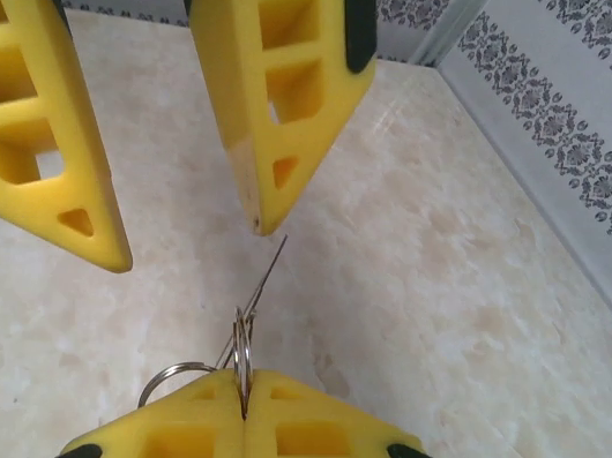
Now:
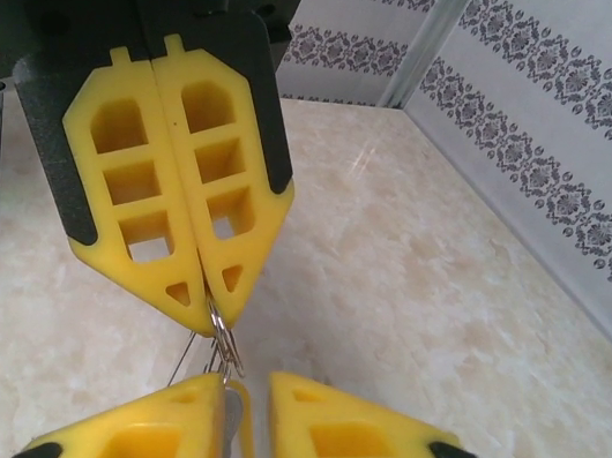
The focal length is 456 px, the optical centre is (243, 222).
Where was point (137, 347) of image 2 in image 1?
[132, 311]
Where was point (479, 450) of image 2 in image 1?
[478, 441]
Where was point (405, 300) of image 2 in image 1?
[419, 278]
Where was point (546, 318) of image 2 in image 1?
[566, 307]
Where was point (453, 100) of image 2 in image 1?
[493, 62]
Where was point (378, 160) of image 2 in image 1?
[404, 123]
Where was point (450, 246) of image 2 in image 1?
[473, 222]
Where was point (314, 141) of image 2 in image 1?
hidden
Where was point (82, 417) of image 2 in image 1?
[68, 380]
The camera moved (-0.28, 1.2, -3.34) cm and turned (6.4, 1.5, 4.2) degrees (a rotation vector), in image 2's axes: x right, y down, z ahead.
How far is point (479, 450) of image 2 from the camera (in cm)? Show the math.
Same point in image 1: (478, 441)
Lens distortion: small
With the camera's turn undone = (478, 441) rotated by (-6.4, -1.5, -4.2) degrees = (495, 485)
Parallax in y = 485 − 450 = 35 px
Pixels from centre = 485 − 222 = 263 px
Depth = (focal length × move down − pixels from centre × move ahead) ÷ parallax = (456 × 1.2 − 263 × (-3.34)) ÷ 35 = (547.2 − (-878.42)) ÷ 35 = 1425.62 ÷ 35 = 40.7 cm
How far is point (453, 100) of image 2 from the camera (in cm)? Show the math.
Same point in image 1: (493, 62)
Lens distortion: small
With the camera's turn undone = (493, 62) rotated by (-6.4, -1.5, -4.2) degrees = (460, 103)
Parallax in x = 460 − 453 = 7 px, too small to triangulate
Depth by eye ≈ 84.1 cm
